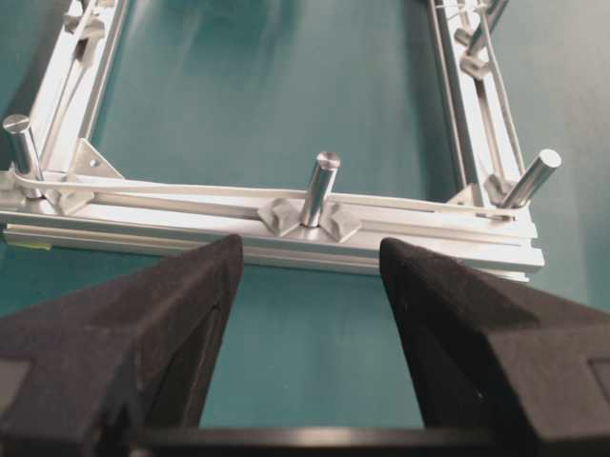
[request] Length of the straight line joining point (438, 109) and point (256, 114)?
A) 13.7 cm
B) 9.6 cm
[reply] A)
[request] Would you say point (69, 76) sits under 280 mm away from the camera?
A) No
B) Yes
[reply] A)
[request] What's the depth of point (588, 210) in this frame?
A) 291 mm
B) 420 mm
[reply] B)
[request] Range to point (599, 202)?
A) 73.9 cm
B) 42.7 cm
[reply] B)
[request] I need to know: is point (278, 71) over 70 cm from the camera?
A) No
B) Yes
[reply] A)
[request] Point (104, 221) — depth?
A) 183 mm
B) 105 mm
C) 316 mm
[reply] C)
